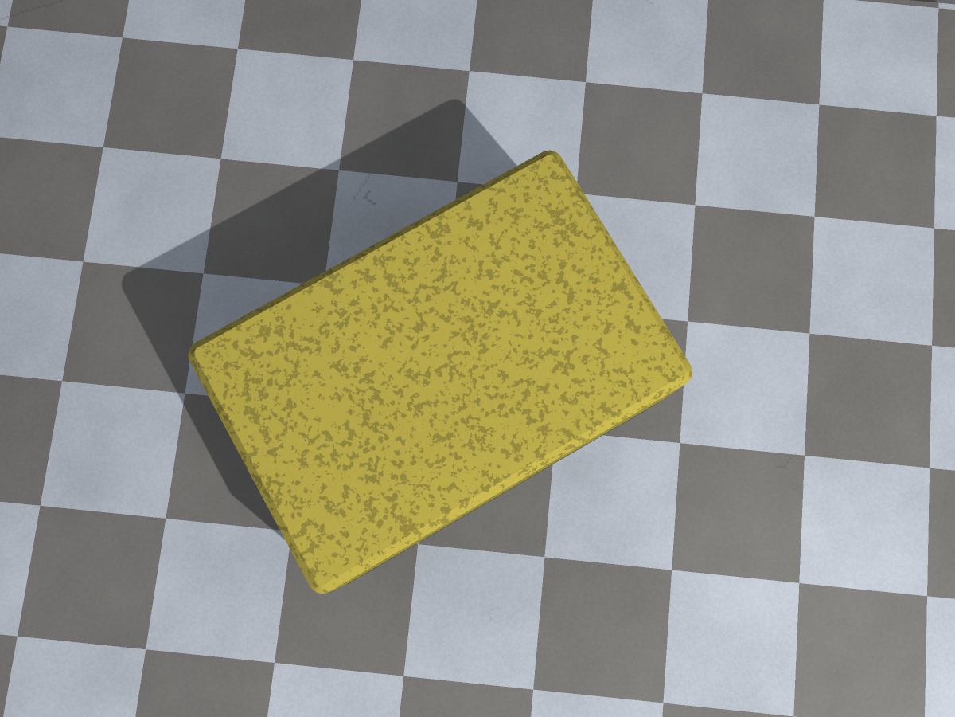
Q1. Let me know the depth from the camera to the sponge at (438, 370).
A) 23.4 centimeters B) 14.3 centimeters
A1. A

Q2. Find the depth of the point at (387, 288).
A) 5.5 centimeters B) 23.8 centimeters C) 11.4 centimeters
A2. B

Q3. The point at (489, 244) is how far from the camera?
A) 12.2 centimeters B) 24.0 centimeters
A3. B

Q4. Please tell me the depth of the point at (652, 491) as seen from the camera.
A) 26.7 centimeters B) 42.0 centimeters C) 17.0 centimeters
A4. A

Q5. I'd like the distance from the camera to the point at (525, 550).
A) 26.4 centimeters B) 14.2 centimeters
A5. A

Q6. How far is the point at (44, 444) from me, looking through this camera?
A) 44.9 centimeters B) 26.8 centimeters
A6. B

